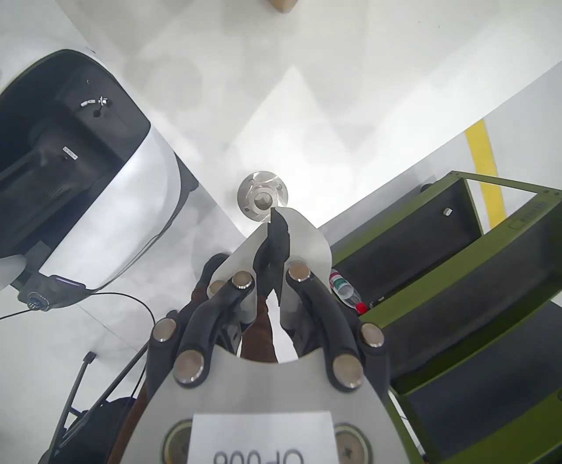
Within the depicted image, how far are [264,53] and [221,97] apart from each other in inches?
2.25

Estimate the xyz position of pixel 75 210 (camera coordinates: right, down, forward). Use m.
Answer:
(-0.548, -0.040, 0.570)

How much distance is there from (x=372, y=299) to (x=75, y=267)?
110.2cm

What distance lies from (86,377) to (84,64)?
1.523 meters

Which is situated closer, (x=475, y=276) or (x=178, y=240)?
(x=475, y=276)

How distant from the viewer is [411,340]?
62.2 cm

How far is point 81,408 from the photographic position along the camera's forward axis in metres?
1.185

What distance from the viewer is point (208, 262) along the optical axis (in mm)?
909

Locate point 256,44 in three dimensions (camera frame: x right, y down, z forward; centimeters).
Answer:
(-1.4, -16.9, 18.8)

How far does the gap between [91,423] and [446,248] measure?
1571 mm

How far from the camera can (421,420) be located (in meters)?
0.574

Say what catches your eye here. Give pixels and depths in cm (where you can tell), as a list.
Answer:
- round metal flange [263,199]: 23.0 cm
- red cap [362,308]
- green metal rack [439,273]: 52.3 cm

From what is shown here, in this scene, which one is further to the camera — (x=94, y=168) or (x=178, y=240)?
(x=178, y=240)

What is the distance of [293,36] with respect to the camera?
18.7 cm

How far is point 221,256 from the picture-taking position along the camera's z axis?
91.2 centimetres

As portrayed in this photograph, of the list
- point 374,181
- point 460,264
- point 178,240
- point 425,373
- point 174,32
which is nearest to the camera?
point 174,32

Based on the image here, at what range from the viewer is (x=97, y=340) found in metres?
1.022

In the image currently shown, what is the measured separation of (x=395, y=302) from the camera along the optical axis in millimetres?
539
